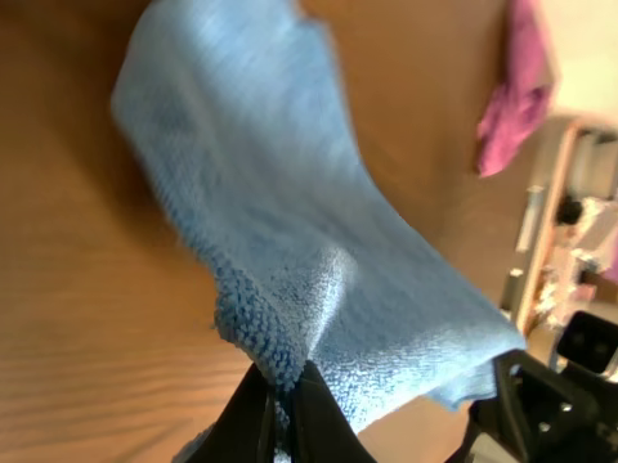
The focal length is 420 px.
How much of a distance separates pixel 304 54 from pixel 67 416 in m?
0.244

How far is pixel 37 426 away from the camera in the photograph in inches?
7.25

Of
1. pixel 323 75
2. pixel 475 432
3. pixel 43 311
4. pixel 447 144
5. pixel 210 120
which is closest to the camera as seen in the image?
pixel 43 311

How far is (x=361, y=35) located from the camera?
1.054 feet

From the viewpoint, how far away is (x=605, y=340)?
33.2 cm

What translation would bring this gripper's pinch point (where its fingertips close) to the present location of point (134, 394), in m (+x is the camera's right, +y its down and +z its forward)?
(-0.089, 0.056, 0.129)

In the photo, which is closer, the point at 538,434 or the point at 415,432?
the point at 538,434

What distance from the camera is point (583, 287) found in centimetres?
171.8

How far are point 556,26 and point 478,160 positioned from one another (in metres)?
0.369

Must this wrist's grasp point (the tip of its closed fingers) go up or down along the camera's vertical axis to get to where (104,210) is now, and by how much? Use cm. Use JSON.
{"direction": "up", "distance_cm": 4.4}

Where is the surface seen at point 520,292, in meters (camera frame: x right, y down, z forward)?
(0.568, 0.165, 1.167)

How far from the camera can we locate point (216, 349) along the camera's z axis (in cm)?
26.8

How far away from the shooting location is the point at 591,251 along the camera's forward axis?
1.253 m

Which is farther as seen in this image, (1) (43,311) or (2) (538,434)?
(2) (538,434)

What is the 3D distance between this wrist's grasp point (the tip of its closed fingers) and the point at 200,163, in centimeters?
12.8

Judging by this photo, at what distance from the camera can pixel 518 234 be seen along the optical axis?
0.923m

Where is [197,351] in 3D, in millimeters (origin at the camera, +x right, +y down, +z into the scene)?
(-70, 75, 255)

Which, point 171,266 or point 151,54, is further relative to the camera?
point 171,266

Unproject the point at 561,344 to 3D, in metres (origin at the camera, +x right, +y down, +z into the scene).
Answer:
(0.204, 0.091, 0.351)

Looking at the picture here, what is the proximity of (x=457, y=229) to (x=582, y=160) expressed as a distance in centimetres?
84.5

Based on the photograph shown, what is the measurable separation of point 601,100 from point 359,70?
97.9 centimetres

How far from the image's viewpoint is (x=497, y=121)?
58.5cm

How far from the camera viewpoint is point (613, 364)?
321 millimetres

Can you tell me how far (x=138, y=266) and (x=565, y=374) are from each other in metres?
0.330

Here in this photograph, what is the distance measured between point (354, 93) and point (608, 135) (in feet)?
3.973

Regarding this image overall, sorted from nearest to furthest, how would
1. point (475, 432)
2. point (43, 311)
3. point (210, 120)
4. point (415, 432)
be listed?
point (43, 311) → point (210, 120) → point (475, 432) → point (415, 432)

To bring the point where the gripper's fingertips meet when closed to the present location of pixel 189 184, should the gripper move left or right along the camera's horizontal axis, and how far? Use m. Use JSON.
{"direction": "left", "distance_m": 0.047}
